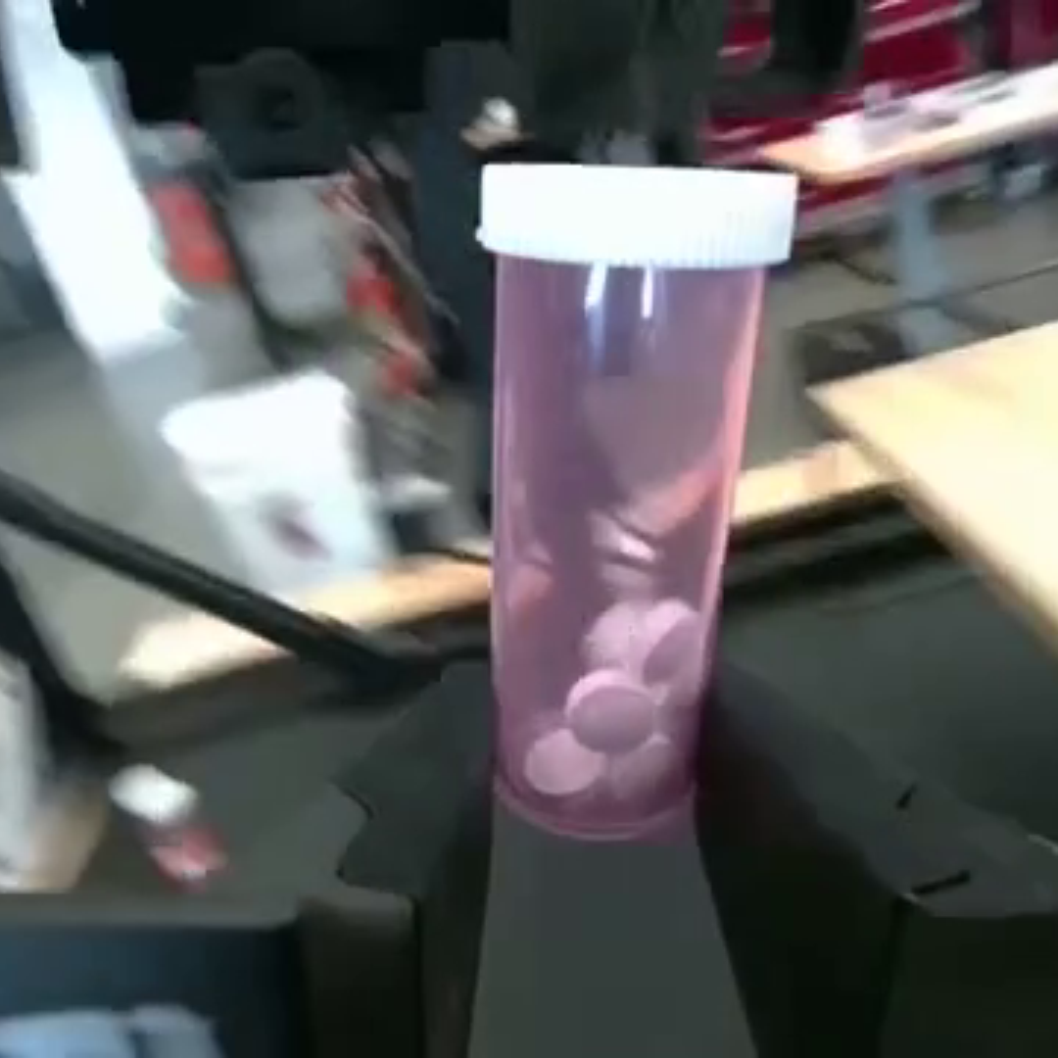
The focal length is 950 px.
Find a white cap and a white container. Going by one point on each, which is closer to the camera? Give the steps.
White cap: pixel (577, 216), depth ≈ 7.3 cm
White container: pixel (263, 439), depth ≈ 235.5 cm
Comparison: 7.3 < 235.5
Closer to the camera: white cap
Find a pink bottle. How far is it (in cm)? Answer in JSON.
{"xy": [636, 248], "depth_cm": 7.3}
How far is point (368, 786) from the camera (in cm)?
7.3
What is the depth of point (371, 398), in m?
2.909
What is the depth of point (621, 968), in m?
0.403
